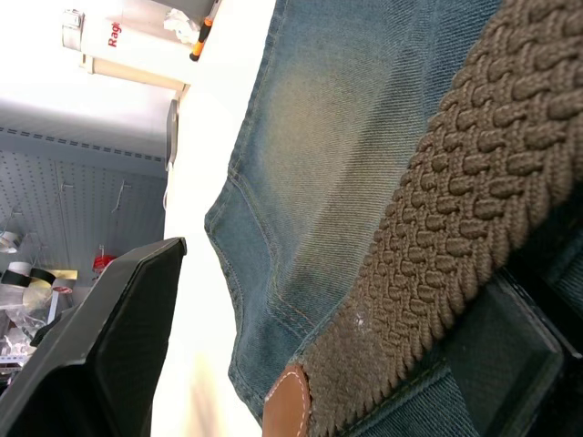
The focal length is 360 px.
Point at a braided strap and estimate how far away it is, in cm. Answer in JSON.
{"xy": [496, 159], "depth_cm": 6.4}
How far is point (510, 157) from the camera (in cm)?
6.2
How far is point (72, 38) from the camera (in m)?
0.603
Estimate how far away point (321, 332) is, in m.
0.120
